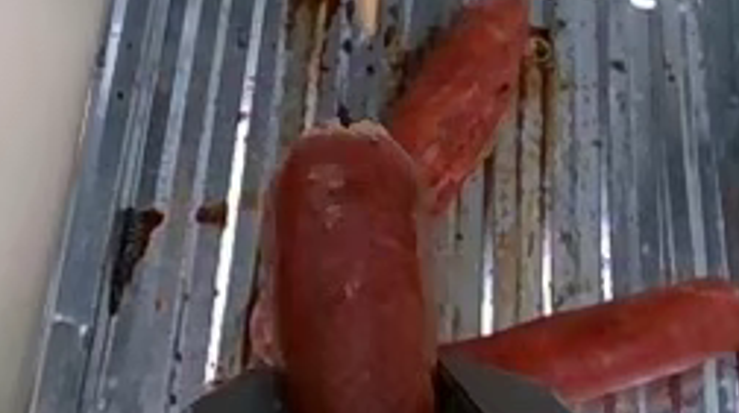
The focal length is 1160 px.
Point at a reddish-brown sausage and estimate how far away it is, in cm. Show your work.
Pixel: (599, 350)
Edges: (592, 306), (613, 391)
Size in the image = sqrt((613 - 592)^2 + (391 - 306)^2) = 88 px
Physical size ≈ 1.5 cm
Depth = focal length * physical size / size in the image = 1160 * 1.5 / 88 = 19.8 cm
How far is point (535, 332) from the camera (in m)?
0.200
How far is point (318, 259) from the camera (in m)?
0.090
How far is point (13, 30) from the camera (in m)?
0.216
